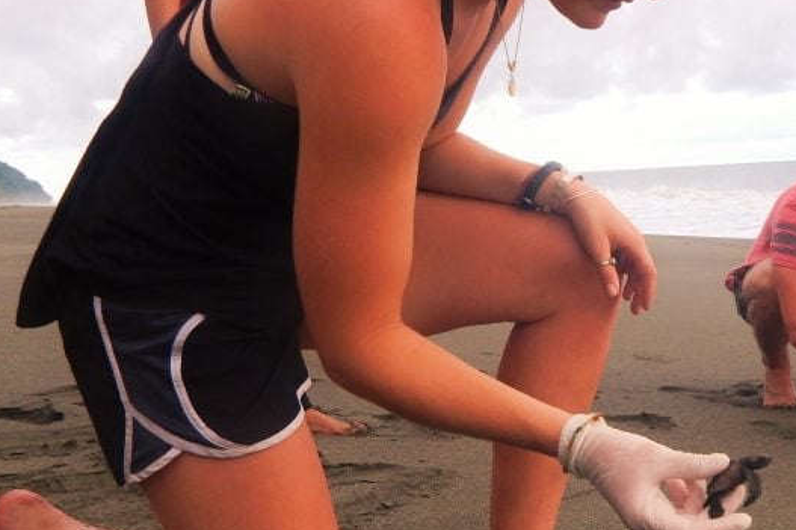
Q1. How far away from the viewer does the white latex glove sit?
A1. Depth: 1.17 meters.

